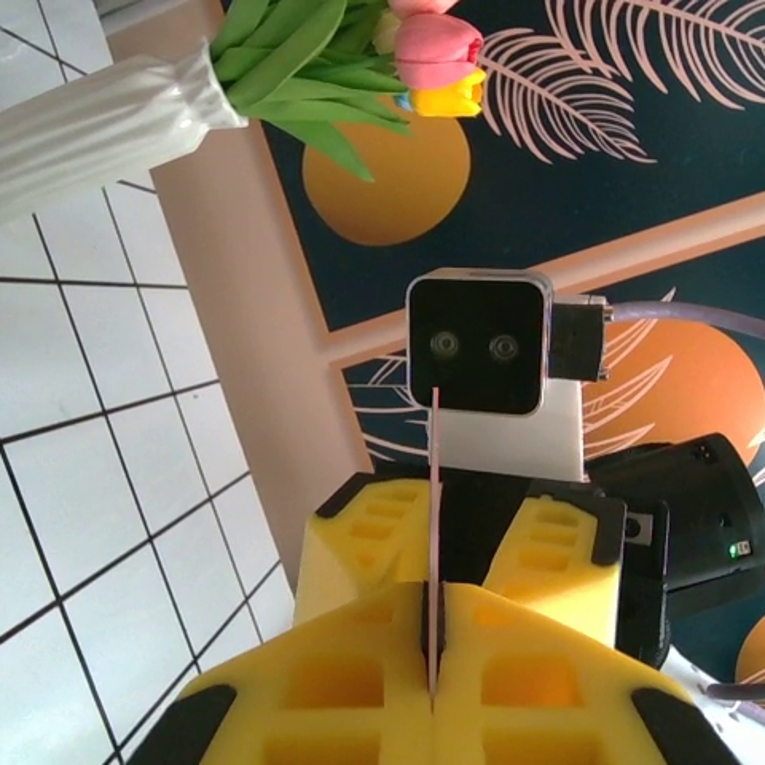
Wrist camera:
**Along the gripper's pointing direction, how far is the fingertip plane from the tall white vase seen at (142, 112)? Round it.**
Around 32 centimetres to go.

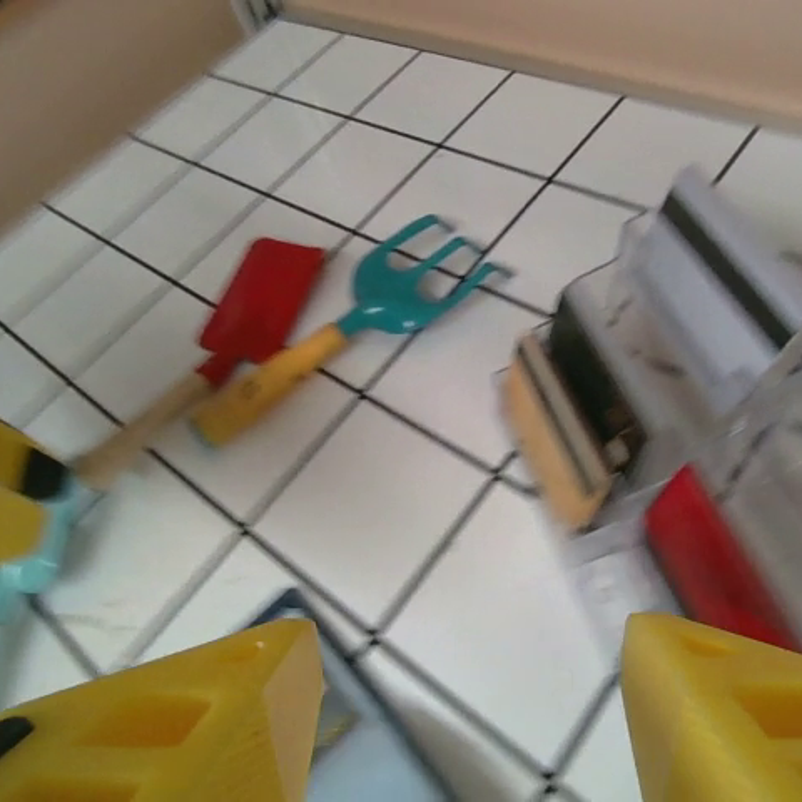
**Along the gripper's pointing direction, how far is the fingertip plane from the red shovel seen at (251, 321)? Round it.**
Around 34 centimetres to go.

